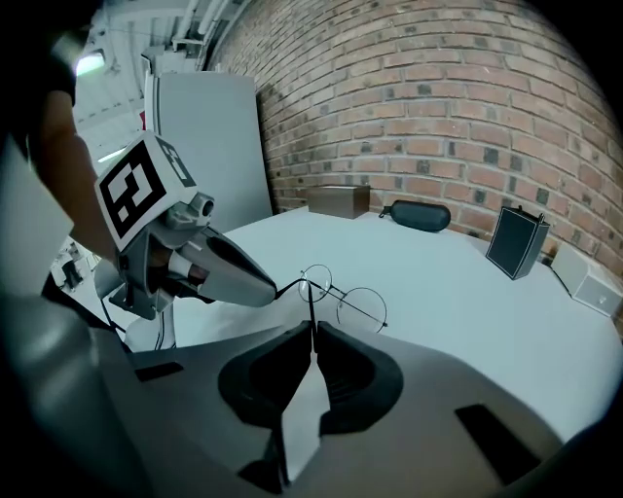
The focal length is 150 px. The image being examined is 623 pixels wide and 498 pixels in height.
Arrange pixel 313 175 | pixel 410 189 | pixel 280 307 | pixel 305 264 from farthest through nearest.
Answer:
pixel 313 175 > pixel 410 189 > pixel 305 264 > pixel 280 307

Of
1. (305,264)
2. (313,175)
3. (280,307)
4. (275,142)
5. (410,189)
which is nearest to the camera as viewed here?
(280,307)

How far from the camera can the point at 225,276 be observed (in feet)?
0.363

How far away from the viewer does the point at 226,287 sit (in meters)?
0.113

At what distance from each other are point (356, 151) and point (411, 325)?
0.538 m

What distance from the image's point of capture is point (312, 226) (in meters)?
0.436

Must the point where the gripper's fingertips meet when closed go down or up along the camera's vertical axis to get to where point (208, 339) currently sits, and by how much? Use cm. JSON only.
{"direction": "down", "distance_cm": 6.3}

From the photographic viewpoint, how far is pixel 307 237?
36.9cm

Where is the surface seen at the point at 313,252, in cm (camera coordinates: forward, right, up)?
(30.5, -0.1, -0.6)

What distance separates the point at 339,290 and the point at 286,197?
29.50 inches

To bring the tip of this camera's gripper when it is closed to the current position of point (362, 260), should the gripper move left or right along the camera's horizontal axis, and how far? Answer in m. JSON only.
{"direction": "right", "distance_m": 0.096}

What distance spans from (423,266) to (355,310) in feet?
0.525

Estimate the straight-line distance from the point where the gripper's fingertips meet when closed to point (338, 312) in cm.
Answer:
8.2

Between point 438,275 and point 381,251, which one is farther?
point 381,251

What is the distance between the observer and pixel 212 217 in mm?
618

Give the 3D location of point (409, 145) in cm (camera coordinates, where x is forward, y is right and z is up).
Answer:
(33.5, 28.0, 30.9)

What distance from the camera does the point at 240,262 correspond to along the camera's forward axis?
0.552 feet

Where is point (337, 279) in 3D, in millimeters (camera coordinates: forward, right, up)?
(228, 36, -47)

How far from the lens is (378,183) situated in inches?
18.01

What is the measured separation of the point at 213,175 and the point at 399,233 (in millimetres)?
780

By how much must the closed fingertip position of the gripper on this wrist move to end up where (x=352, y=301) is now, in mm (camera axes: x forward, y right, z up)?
(81, 58, -16)

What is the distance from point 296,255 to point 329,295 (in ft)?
0.415

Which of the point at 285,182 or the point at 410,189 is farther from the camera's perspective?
the point at 285,182

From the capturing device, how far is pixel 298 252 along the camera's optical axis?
31.1 cm

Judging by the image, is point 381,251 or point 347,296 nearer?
point 347,296

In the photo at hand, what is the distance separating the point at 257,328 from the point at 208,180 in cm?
70.5

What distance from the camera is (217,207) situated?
2.044 ft
